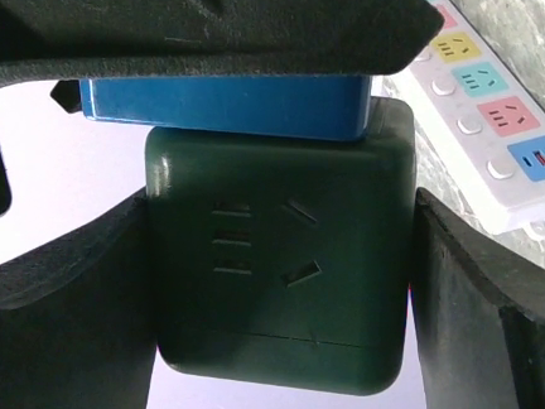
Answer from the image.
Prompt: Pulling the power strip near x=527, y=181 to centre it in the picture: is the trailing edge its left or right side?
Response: right

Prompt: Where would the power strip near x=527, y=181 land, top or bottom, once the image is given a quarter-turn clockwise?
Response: bottom

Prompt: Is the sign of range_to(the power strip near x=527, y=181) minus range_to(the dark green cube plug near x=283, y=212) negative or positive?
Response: positive

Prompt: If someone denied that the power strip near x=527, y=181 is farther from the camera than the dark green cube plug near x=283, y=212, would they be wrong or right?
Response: wrong

